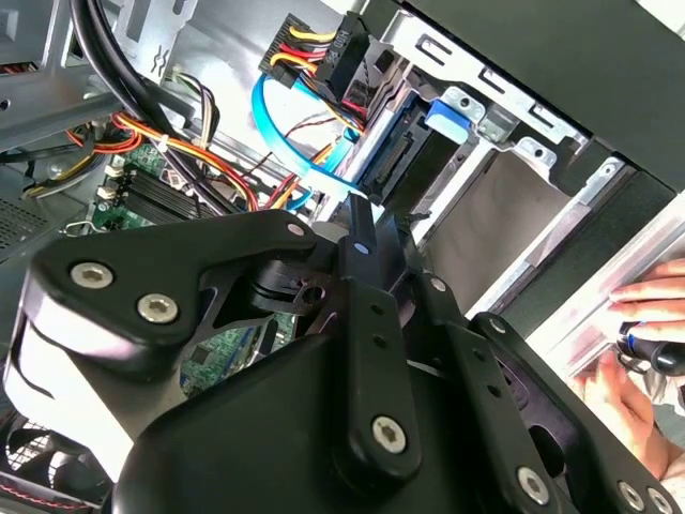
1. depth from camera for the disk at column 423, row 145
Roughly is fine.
Estimated at 17 centimeters.
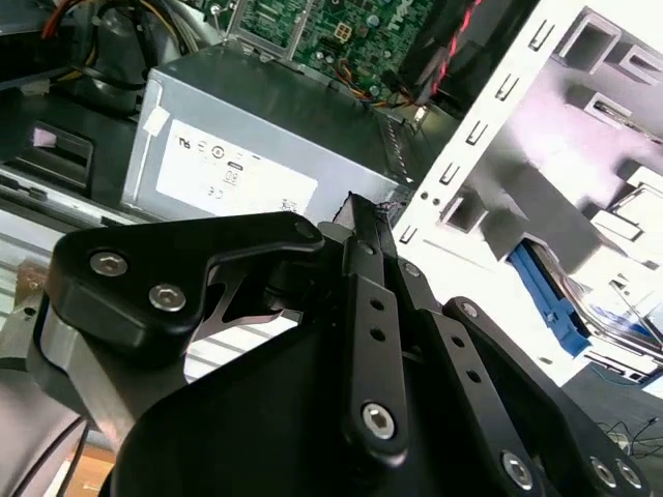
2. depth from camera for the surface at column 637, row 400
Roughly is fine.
Estimated at 174 centimeters.
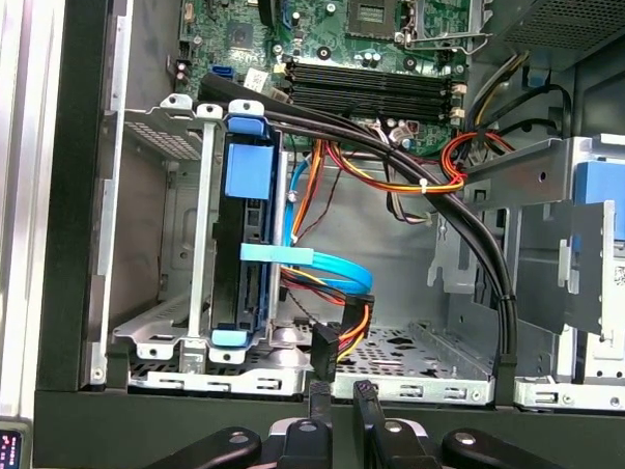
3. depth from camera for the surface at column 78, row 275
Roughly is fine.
Estimated at 18 centimeters.
